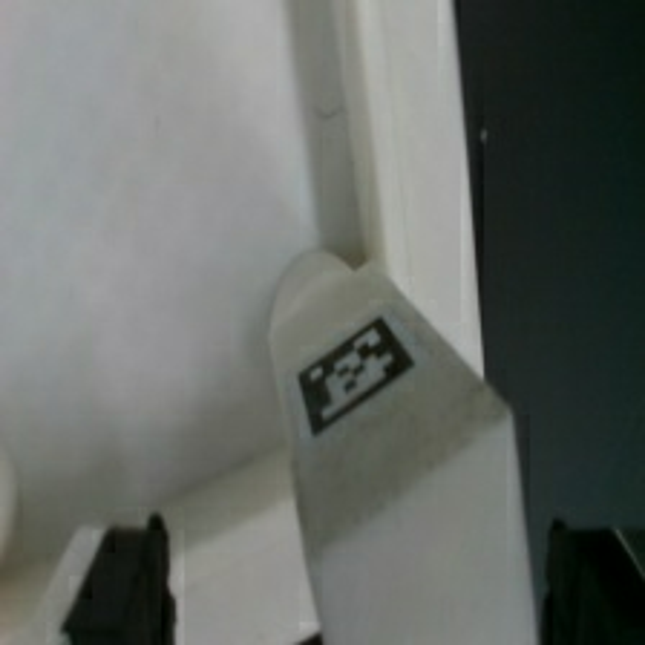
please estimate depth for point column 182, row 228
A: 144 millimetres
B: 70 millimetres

A

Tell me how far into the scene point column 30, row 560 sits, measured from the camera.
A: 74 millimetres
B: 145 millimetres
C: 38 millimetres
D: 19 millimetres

B

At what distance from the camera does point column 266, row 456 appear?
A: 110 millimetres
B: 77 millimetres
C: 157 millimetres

C

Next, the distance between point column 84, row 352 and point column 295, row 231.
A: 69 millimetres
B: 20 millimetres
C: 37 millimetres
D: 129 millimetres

A

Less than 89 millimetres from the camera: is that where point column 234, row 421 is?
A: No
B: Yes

A

